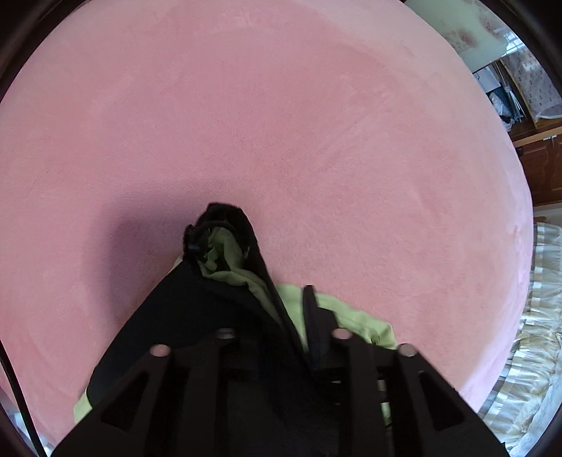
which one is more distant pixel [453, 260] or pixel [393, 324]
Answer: Pixel [453, 260].
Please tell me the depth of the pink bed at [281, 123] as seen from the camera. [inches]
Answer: 6.8in.
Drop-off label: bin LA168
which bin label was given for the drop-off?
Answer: Bin LA168
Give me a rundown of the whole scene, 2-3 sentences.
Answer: A wide pink surface, which looks like a bed, fills most of the view, with a crumpled black and light green cloth lying on it. Dark gripper parts reach in from the bottom edge. Whitish ruffled fabric and some brown wooden-looking furniture show along the right side.
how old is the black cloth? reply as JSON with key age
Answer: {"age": "can't tell from the photo"}
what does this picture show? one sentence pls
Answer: A wrist-camera view of a gripper at a black and pale green piece of fabric on a pink surface.
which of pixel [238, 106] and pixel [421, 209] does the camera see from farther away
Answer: Pixel [421, 209].
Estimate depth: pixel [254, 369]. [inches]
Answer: 2.7in.
